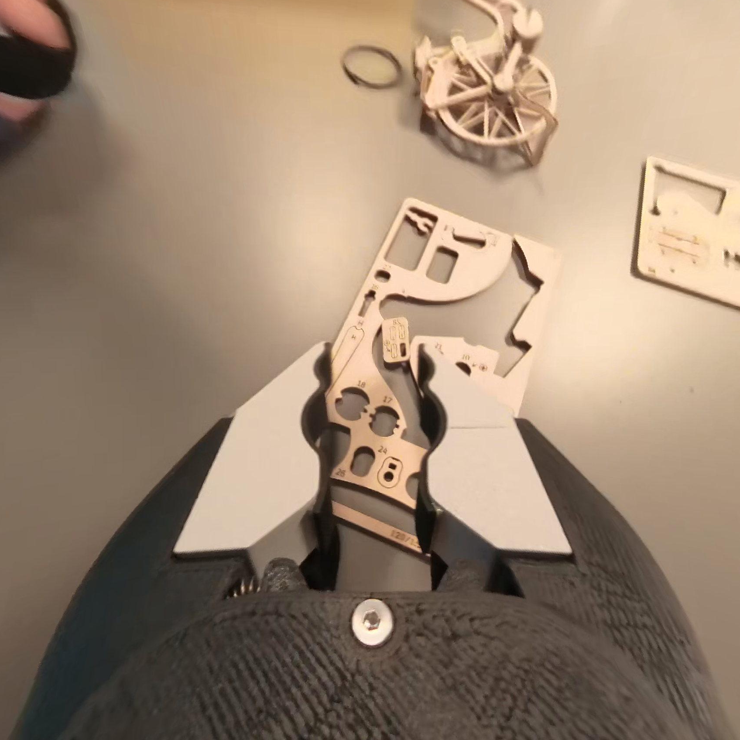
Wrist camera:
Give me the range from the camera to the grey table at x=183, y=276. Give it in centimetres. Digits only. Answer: 17.5
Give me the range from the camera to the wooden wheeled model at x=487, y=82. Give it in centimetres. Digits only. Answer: 20.9
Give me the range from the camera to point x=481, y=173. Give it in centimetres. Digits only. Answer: 21.1
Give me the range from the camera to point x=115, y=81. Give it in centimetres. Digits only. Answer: 21.4
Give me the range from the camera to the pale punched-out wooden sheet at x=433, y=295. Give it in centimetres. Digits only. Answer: 17.7
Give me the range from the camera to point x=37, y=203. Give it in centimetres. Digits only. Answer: 18.3
